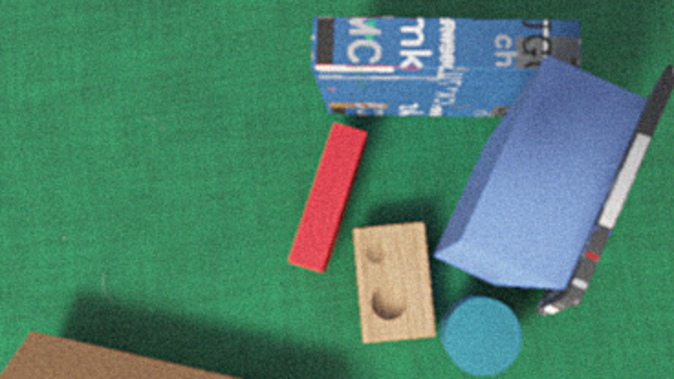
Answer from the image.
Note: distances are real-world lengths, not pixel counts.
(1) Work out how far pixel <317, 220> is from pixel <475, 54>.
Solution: Approximately 0.126 m
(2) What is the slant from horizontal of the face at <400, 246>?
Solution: Approximately 0 deg
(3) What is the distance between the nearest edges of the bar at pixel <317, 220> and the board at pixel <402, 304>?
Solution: Approximately 0.010 m
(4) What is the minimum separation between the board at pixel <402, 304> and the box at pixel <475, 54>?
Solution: Approximately 0.070 m
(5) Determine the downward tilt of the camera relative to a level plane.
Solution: Approximately 79 deg
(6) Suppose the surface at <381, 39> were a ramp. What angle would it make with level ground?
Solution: Approximately 0 deg
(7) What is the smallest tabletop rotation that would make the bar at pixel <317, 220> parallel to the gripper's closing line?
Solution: Approximately 72 deg
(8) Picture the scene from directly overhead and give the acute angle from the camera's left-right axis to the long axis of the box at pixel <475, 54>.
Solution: Approximately 2 deg
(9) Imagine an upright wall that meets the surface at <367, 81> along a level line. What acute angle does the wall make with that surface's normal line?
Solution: Approximately 90 deg
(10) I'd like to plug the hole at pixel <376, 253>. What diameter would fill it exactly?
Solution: Approximately 0.012 m
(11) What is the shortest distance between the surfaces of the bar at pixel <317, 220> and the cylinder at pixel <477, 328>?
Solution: Approximately 0.077 m
